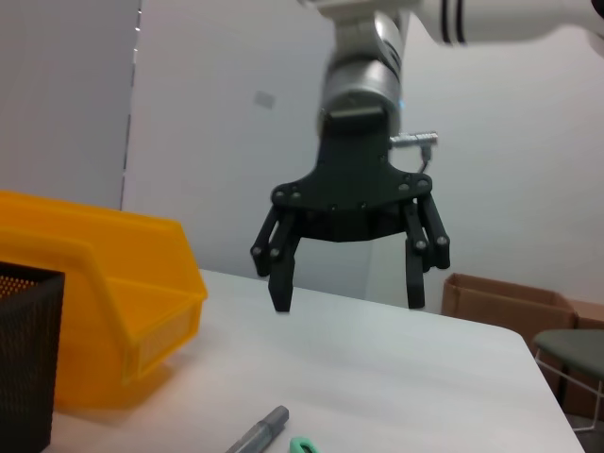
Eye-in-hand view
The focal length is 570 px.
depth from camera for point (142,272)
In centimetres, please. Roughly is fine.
51 centimetres
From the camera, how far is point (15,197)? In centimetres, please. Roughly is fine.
53 centimetres
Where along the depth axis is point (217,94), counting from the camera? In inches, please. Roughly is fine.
34 inches
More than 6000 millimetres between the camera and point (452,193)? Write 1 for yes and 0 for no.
0
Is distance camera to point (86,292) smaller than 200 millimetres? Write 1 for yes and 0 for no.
0
